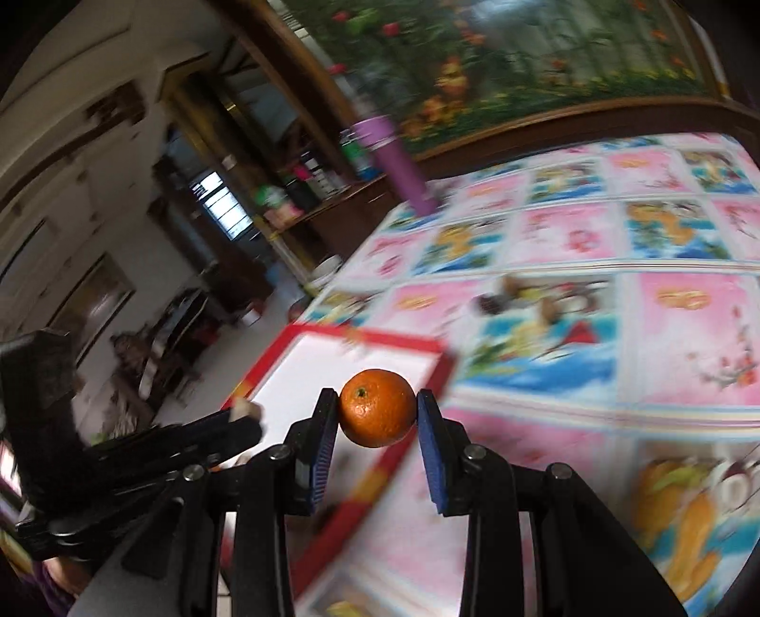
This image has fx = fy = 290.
### Any idea how wide the orange at (378, 406) is?
Approximately 30 mm.

### How far is the orange at (378, 406) from me, looking through this camera?
I'd say 106 mm.

